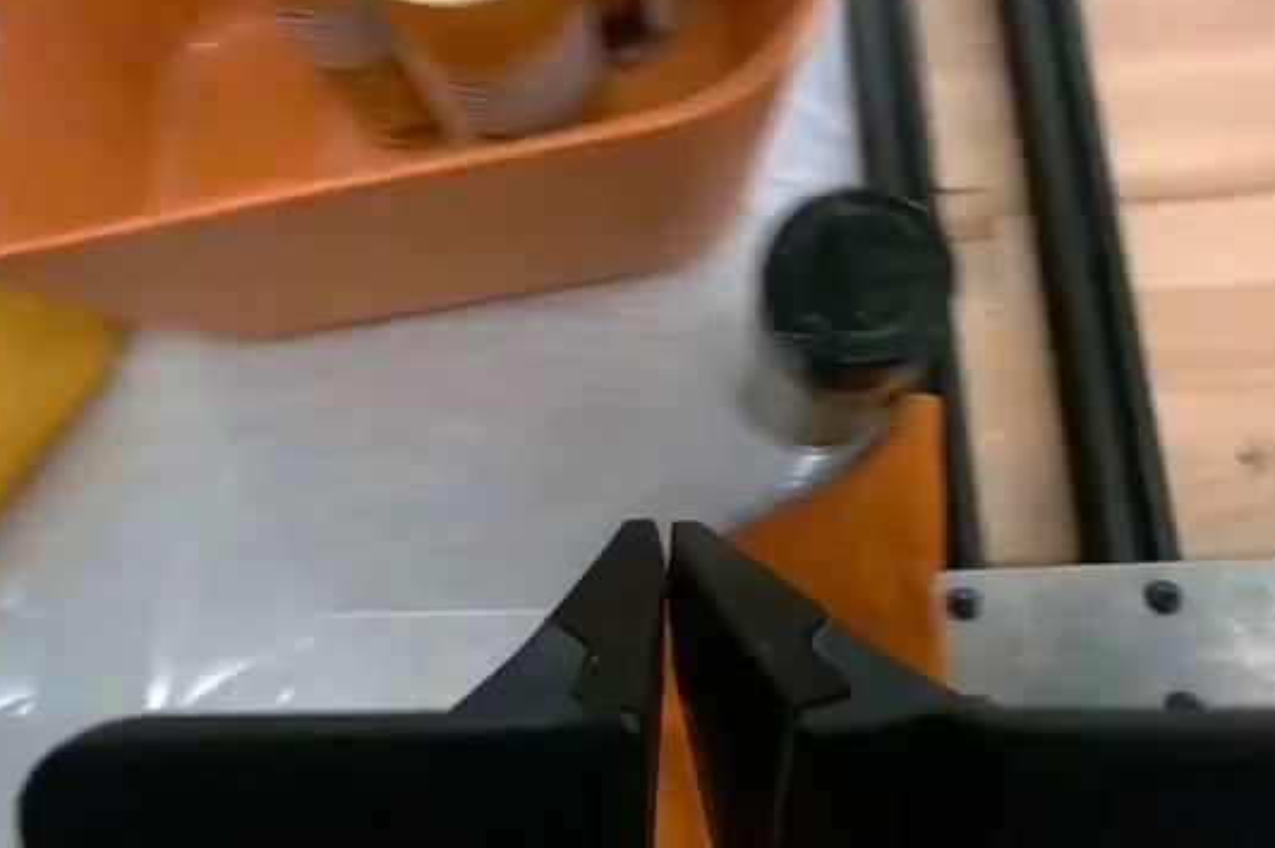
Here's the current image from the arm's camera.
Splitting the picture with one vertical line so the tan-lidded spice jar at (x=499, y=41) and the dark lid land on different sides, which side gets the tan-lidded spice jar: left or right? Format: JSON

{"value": "left"}

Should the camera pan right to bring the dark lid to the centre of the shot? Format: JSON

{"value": "yes"}

